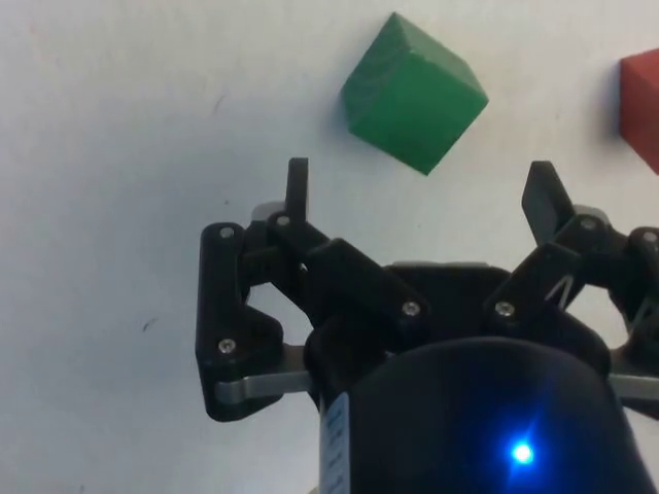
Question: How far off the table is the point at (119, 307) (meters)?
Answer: approximately 0.000 metres

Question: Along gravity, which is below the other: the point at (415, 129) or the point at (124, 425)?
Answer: the point at (124, 425)

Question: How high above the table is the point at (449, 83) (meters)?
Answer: approximately 0.052 metres

